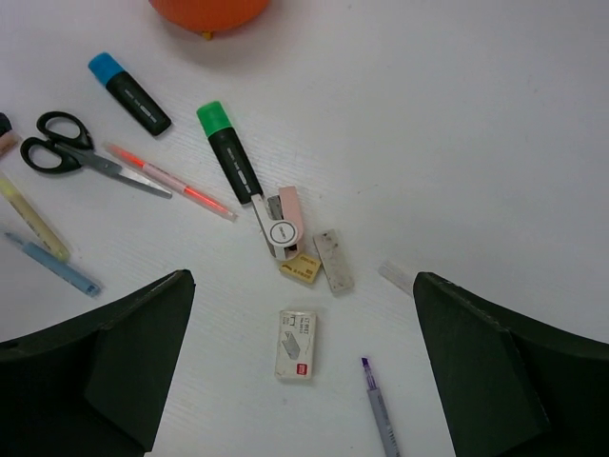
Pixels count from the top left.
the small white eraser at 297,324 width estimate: 1.2 inches
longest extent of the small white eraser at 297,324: 2.1 inches
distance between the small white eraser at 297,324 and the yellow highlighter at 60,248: 9.0 inches
